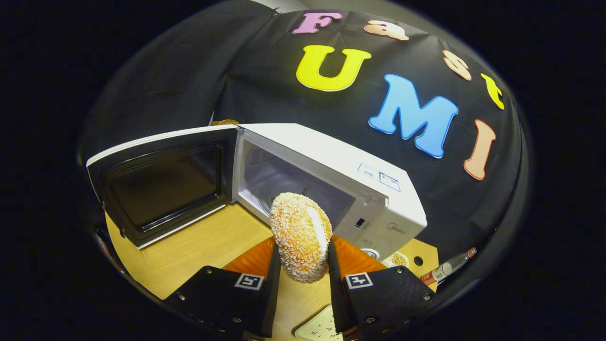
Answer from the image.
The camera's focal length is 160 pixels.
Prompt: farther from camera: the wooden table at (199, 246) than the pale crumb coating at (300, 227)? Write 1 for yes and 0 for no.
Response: 1

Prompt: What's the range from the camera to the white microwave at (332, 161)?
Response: 24.6 cm

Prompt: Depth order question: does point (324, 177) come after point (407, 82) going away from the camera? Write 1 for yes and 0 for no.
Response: 0

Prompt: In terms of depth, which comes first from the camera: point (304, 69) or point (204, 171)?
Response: point (204, 171)

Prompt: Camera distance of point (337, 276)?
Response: 7.0 cm

